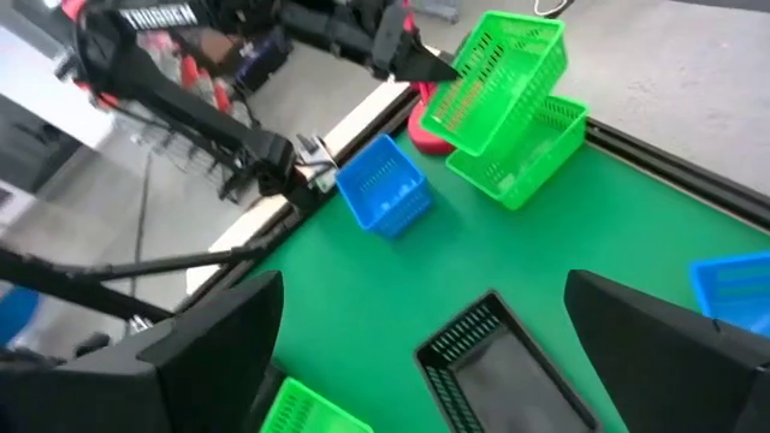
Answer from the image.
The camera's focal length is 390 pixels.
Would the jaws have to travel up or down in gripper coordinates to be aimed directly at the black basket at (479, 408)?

Down.

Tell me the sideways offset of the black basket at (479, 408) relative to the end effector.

0.082 meters to the right.

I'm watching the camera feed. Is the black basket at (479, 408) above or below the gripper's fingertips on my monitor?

Below.

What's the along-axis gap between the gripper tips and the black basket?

0.203 meters.

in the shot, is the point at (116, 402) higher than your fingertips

No.

